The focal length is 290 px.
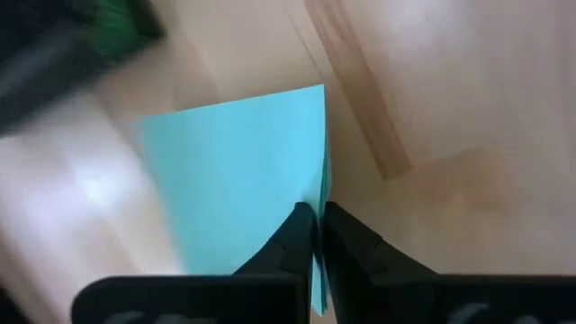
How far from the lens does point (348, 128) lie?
0.111 m

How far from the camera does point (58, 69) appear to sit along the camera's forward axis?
0.110m

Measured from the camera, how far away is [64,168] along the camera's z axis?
0.472 feet

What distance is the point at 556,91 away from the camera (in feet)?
0.311

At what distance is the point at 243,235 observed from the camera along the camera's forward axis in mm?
132

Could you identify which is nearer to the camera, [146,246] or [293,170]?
[293,170]

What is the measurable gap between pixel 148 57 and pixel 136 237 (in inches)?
3.47

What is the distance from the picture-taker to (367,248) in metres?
0.069

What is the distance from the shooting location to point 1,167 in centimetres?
15.2

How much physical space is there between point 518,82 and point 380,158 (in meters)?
0.051

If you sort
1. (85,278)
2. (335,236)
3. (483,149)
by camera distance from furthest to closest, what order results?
(85,278) > (483,149) > (335,236)

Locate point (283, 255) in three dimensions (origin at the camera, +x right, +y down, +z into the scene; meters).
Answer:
(-0.002, 0.020, 0.066)

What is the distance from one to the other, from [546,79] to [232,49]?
10.9 cm

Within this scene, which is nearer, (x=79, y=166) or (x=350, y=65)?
(x=350, y=65)

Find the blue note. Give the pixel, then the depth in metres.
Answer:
(239, 171), 0.124 metres

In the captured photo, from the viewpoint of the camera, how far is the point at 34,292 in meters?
0.175

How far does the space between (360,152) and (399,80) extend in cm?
2.9

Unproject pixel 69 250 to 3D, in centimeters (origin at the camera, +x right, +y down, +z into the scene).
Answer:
(-12.2, 4.8, 16.0)
